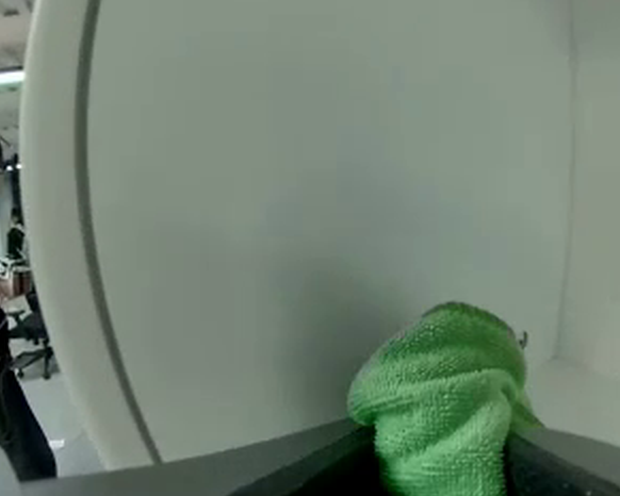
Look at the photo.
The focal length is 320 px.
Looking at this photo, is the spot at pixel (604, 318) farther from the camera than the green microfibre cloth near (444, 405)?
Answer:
Yes
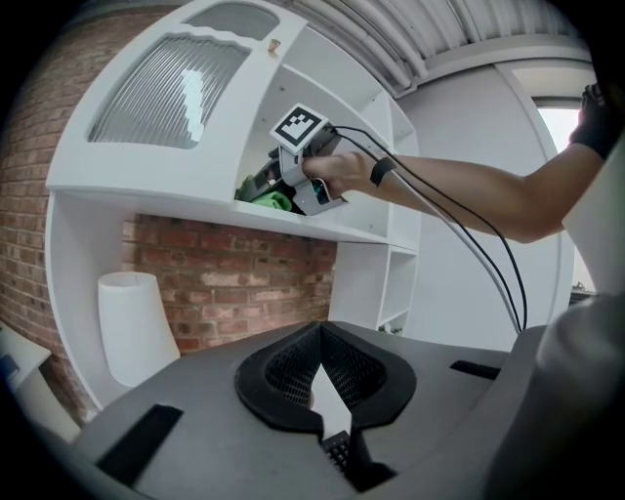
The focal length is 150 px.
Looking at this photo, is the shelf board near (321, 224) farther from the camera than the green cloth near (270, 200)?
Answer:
Yes
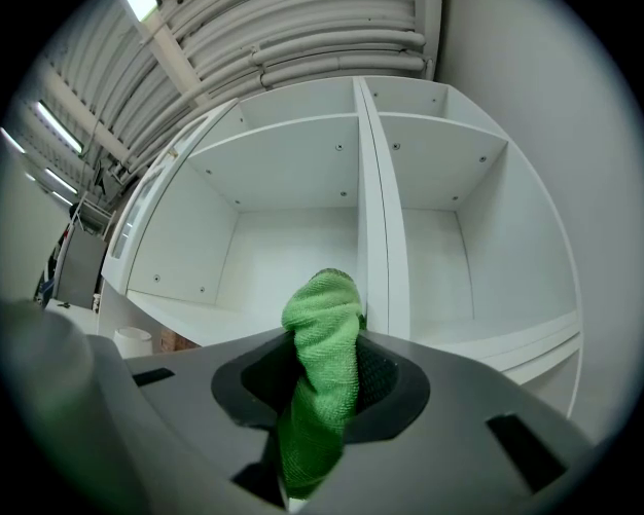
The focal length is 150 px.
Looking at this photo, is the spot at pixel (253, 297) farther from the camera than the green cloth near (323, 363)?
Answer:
Yes
